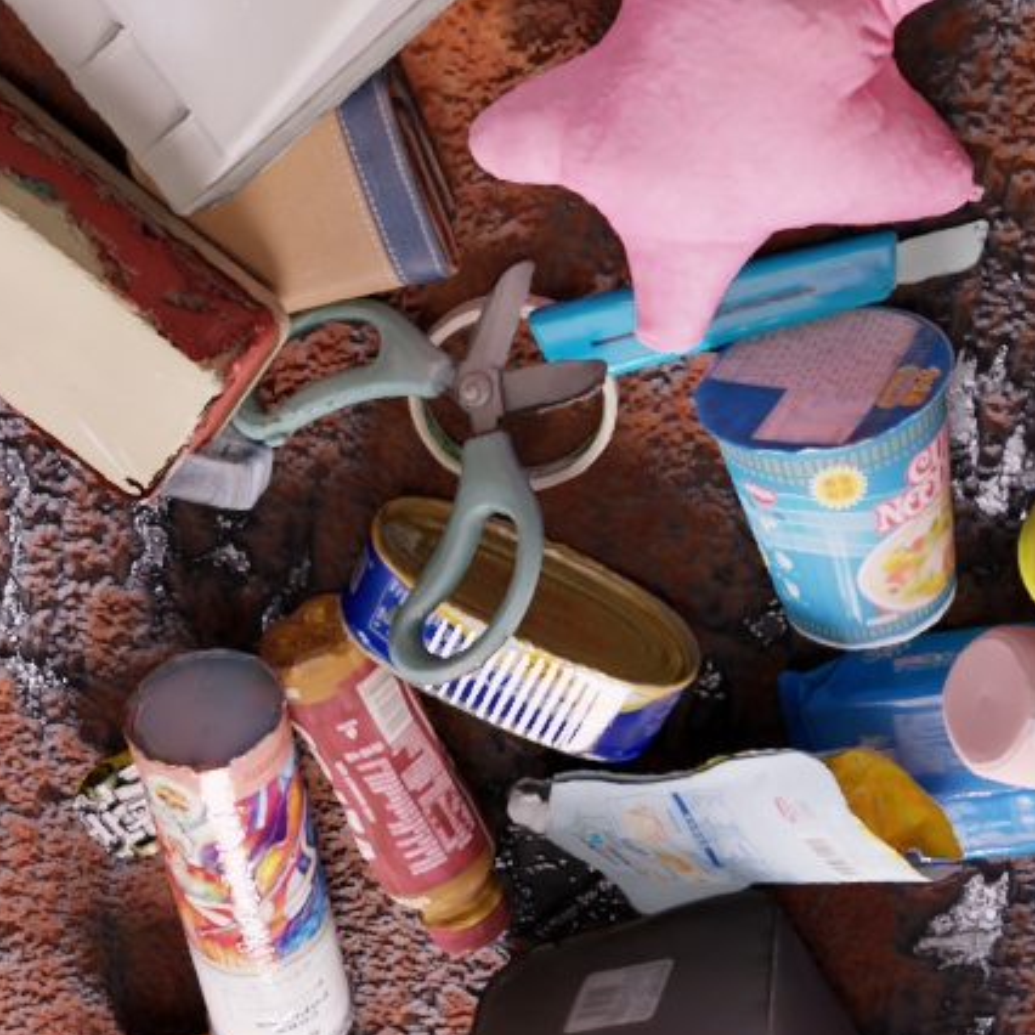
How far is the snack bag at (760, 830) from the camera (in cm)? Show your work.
Edge pixels: (551, 842), (934, 801)
True size ≈ 16.4 cm
Apparent size = √((934 − 551)² + (842 − 801)²) = 385 px
Focal length ≈ 2230 px
Depth = focal length × true size ÷ apparent size = 2230 × 16.4 ÷ 385 = 95.0 cm
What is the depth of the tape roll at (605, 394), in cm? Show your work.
Edge pixels: (406, 405), (619, 405)
True size ≈ 8.7 cm
Apparent size = 619 − 406 = 213 px
Depth = focal length × true size ÷ apparent size = 2230 × 8.7 ÷ 213 = 91.1 cm
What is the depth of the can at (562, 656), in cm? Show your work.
Edge pixels: (362, 556), (676, 705)
True size ≈ 14.5 cm
Apparent size = √((676 − 362)² + (705 − 556)²) = 348 px
Depth = focal length × true size ÷ apparent size = 2230 × 14.5 ÷ 348 = 92.9 cm
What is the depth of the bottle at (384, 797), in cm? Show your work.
Edge pixels: (298, 606), (482, 949)
True size ≈ 17.3 cm
Apparent size = √((482 − 298)² + (949 − 606)²) = 389 px
Depth = focal length × true size ÷ apparent size = 2230 × 17.3 ÷ 389 = 99.2 cm
